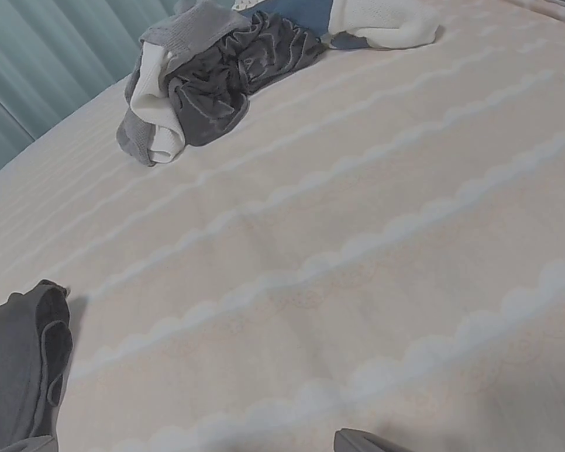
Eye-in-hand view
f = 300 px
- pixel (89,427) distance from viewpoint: 137 mm
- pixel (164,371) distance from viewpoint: 159 mm
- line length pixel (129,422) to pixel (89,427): 34 mm
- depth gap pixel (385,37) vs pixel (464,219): 199 mm
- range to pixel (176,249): 236 mm
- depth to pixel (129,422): 137 mm
